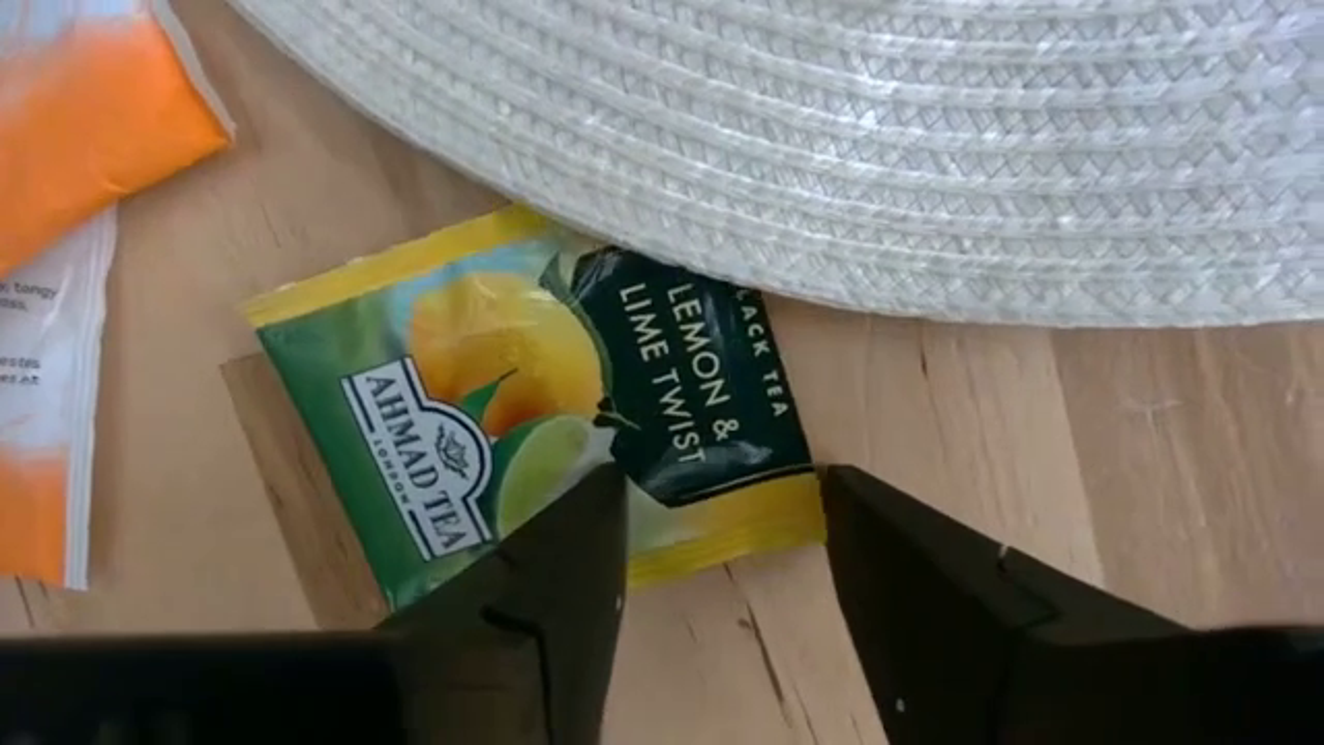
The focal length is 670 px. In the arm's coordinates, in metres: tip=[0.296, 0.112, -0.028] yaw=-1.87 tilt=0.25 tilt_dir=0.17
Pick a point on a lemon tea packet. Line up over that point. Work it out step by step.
Lemon tea packet: at (503, 359)
Going straight down, the gripper lands at: (740, 488)
Error right in the picture ~ -0.029 m
Error up in the picture ~ 0.023 m
Picture right, in the arm's axes = (cos(yaw), sin(yaw)) = (cos(-1.87), sin(-1.87)) = (-0.295, -0.956)
Picture up, in the arm's axes = (-sin(yaw), cos(yaw)) = (0.956, -0.295)
Move = error right * picture right + error up * picture up = -0.029 * (-0.295, -0.956) + 0.023 * (0.956, -0.295) = (0.031, 0.021) m
Goal = tip + move = (0.296, 0.112) + (0.031, 0.021) = (0.327, 0.133) m
Length of the move = sqrt(0.031**2 + 0.021**2) = 0.037 m
Already lined up (within 0.02 m)? 0.037 >= 0.02, so no
